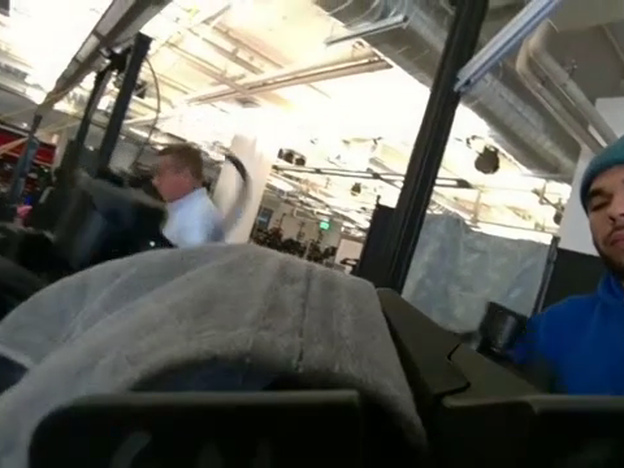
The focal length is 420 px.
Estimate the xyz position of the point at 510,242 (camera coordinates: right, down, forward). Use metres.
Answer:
(1.138, 0.049, 2.335)

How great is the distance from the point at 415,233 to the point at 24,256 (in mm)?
419

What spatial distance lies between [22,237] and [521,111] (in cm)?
368.2

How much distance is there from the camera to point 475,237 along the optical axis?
2492 mm

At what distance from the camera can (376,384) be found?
6.3 centimetres

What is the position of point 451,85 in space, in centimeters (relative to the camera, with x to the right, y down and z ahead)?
(19.2, -20.4, 56.6)

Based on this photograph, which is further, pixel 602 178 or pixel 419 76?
pixel 419 76

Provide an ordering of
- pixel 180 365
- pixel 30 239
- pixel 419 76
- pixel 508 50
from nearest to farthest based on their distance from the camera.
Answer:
pixel 180 365 → pixel 30 239 → pixel 508 50 → pixel 419 76

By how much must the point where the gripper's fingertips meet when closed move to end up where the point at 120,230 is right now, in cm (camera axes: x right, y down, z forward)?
(-15.8, -2.2, 21.1)

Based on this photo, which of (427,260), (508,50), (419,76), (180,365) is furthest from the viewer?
(419,76)

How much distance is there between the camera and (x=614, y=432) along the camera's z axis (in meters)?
0.03

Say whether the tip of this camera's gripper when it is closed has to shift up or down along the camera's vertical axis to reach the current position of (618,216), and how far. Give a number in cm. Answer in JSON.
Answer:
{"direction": "up", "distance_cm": 4.6}

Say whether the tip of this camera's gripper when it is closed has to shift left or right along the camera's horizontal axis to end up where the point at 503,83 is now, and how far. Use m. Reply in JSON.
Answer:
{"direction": "right", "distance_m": 1.504}

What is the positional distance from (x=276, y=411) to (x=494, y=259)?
256.2cm

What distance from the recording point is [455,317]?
7.843 ft

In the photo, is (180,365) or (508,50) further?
(508,50)

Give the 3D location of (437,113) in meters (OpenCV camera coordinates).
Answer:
(0.170, -0.162, 0.558)

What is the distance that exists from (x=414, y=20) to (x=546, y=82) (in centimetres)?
101.7

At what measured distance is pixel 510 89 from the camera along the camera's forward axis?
3246 millimetres

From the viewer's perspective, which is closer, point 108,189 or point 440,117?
point 108,189

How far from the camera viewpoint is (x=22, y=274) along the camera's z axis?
0.741ft

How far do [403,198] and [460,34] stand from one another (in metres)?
0.25

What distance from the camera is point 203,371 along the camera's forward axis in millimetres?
64

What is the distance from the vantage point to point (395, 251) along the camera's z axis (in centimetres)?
54.3

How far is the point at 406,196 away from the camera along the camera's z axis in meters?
0.55

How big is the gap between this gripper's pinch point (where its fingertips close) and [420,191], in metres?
0.46

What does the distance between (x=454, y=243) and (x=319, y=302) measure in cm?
263.3
